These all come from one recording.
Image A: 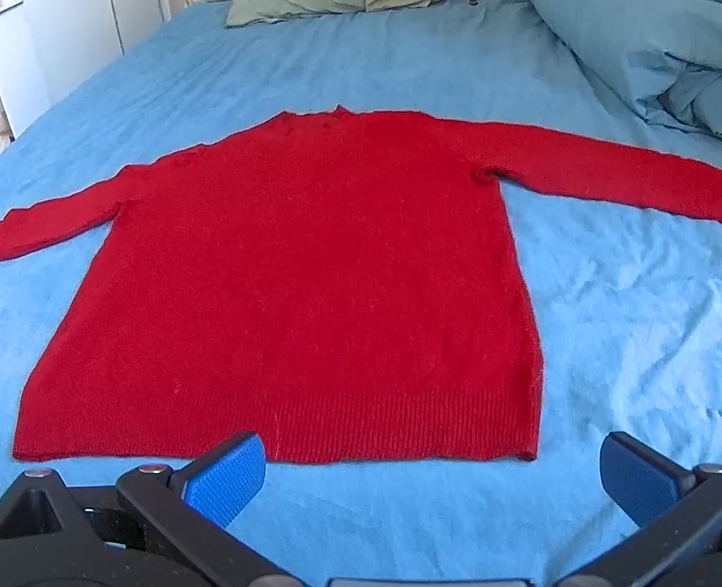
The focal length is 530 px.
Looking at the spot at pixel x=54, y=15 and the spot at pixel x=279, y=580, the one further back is the spot at pixel x=54, y=15.
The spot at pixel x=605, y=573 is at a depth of 5.5 centimetres.
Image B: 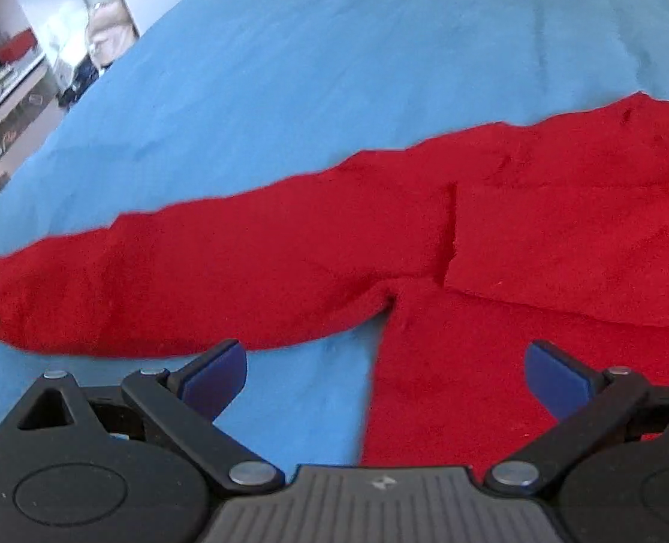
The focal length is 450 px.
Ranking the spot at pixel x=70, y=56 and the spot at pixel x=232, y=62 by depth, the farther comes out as the spot at pixel x=70, y=56.
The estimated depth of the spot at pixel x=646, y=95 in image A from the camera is 66.0 centimetres.
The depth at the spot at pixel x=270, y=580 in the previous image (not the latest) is 6.0 centimetres.
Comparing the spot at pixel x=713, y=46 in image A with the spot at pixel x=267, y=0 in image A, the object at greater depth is the spot at pixel x=267, y=0 in image A.
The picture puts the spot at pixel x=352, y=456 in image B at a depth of 21.5 centimetres.
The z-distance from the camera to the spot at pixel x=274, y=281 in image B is 28.1 centimetres.
